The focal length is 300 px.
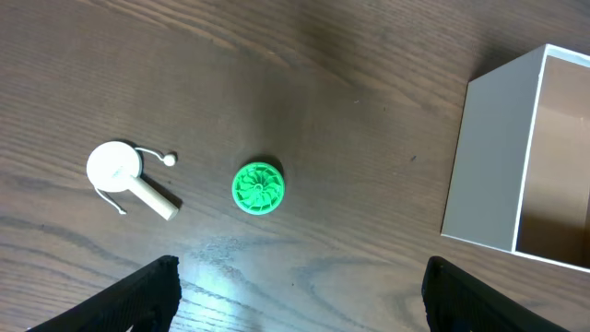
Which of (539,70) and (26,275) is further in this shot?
(26,275)

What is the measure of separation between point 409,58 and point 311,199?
0.203 m

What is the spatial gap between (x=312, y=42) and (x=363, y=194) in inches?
7.10

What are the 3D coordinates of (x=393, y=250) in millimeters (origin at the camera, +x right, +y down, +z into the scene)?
(108, 94, 335)

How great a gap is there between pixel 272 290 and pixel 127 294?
0.265 m

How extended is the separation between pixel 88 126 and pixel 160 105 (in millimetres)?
75

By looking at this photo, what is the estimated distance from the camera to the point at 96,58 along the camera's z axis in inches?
12.21

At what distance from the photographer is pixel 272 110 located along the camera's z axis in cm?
32.9

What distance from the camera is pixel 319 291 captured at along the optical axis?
322 millimetres

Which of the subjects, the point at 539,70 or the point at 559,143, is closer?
the point at 539,70

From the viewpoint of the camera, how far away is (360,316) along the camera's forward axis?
32.6cm

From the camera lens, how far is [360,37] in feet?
1.136

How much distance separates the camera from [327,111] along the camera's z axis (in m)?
0.336

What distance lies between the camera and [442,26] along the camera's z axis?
360 mm

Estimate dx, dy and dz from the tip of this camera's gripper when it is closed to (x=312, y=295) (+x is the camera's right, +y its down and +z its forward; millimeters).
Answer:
(18, 105, 226)

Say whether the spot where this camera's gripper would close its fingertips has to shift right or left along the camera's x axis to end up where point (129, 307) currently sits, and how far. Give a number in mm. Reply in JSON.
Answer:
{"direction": "left", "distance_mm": 39}

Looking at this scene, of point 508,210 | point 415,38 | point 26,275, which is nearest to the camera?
point 508,210

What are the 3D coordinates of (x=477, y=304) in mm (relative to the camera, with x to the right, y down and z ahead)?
(40, 31, 66)

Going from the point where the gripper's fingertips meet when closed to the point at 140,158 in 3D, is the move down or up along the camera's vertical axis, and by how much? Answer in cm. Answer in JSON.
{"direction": "up", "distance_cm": 4.2}

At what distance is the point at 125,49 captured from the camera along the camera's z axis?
314 mm

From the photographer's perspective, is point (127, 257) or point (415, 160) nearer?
point (127, 257)

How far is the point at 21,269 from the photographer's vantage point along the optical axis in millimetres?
289

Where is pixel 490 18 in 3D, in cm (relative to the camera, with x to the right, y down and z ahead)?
(24.2, -18.4, 36.9)

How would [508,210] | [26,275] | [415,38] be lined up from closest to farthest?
[508,210], [26,275], [415,38]

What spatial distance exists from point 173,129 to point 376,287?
278 mm

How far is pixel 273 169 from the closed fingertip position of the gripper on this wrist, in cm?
20.9

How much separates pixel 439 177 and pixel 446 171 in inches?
0.48
